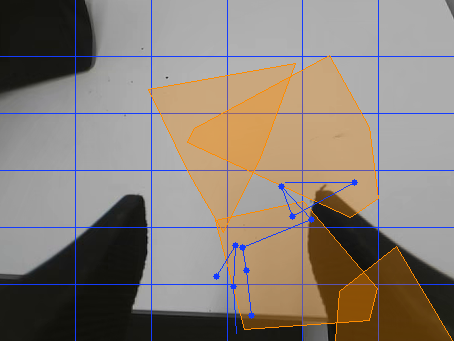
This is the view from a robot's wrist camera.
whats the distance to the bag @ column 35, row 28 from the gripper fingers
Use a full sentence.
The gap between the jaw tips and the bag @ column 35, row 28 is about 17.2 inches.
